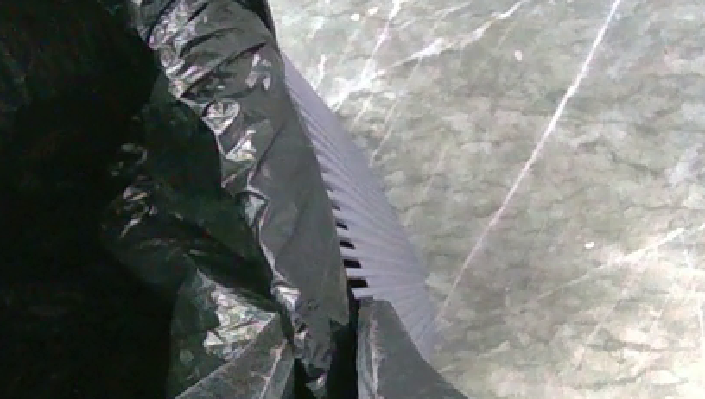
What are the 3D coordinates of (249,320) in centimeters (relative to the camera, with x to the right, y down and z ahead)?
(-2.1, 2.5, 15.4)

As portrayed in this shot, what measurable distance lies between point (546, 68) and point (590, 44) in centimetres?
2.6

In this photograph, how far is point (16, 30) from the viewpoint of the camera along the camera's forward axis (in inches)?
7.45

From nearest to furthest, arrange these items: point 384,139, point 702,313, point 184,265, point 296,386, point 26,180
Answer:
point 296,386 → point 184,265 → point 26,180 → point 702,313 → point 384,139

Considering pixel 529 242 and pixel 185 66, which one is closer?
pixel 185 66

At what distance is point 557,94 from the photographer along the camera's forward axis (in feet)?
1.308

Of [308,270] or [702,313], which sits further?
[702,313]

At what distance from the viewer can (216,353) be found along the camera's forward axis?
0.162 metres

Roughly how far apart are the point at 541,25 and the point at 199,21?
0.322 meters

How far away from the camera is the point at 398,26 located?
1.381 feet

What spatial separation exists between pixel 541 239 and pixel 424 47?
0.404ft

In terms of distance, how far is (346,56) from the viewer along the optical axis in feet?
1.398

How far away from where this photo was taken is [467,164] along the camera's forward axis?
1.333 ft

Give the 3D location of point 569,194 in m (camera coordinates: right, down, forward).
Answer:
(0.114, -0.003, 0.393)

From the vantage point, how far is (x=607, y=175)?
389 millimetres

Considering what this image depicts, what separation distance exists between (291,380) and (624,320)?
31.5 centimetres

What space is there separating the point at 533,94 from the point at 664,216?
93 millimetres

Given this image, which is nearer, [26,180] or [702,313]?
[26,180]

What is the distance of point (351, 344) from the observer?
0.379 feet

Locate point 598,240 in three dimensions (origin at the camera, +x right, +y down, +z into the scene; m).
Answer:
(0.128, 0.022, 0.388)

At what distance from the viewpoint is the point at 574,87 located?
397mm

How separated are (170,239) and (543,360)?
26.2 centimetres

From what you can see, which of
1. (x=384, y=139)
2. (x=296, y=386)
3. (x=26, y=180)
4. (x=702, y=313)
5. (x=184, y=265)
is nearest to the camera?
(x=296, y=386)
